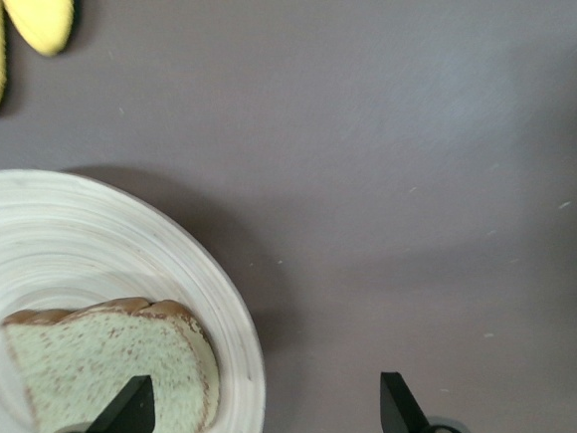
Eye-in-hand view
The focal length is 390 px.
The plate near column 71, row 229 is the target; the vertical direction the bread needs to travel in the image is up.
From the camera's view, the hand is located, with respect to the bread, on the right.
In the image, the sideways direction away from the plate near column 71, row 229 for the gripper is right.
